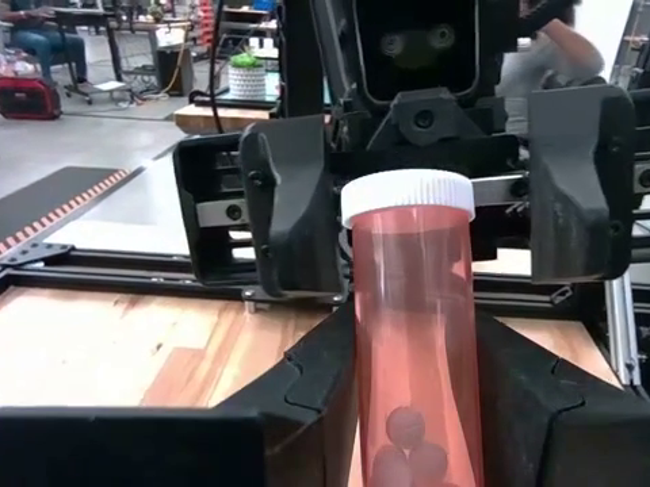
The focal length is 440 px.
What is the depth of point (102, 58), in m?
4.981
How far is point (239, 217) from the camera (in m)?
0.156
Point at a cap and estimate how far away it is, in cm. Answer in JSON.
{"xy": [385, 190], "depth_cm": 8.9}
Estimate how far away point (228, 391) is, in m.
0.423
